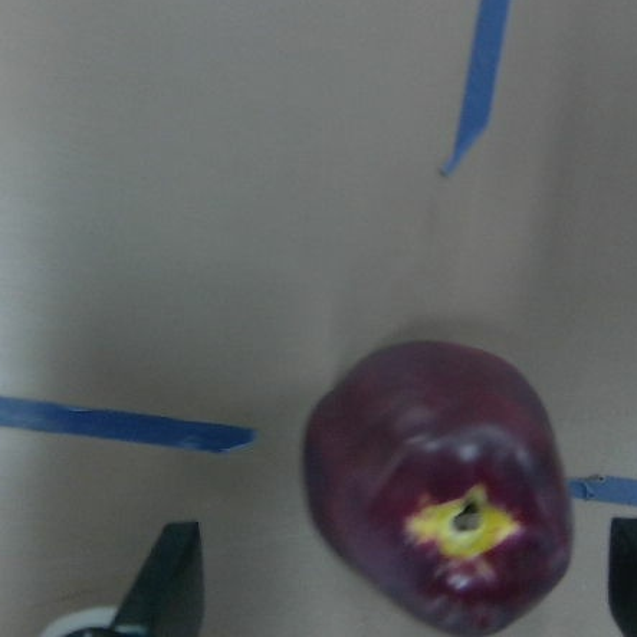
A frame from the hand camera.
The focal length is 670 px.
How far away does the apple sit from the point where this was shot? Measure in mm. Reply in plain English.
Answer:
In this image, the depth of the apple is roughly 173 mm.
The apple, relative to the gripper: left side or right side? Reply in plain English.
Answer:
In this image, the apple sits on the gripper's right.
